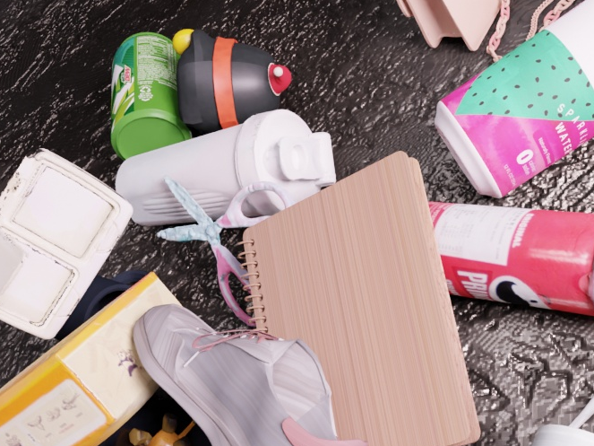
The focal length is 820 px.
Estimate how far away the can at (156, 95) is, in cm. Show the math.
Edge pixels: (135, 33), (154, 149)
Actual size across the line of sight ≈ 12.8 cm
Size in pixels = √((154 - 135)² + (149 - 33)²) = 118 px
Distance from the camera = focal length · actual size / size in pixels = 820 · 12.8 / 118 = 88.9 cm
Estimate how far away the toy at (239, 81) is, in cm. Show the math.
Edge pixels: (176, 79), (291, 79)
Actual size across the line of sight ≈ 11.7 cm
Size in pixels = 291 - 176 = 115 px
Distance from the camera = focal length · actual size / size in pixels = 820 · 11.7 / 115 = 83.4 cm
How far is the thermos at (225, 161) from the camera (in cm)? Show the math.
Edge pixels: (133, 209), (332, 141)
Actual size across the line of sight ≈ 19.7 cm
Size in pixels = √((332 - 133)² + (209 - 141)²) = 210 px
Distance from the camera = focal length · actual size / size in pixels = 820 · 19.7 / 210 = 76.9 cm
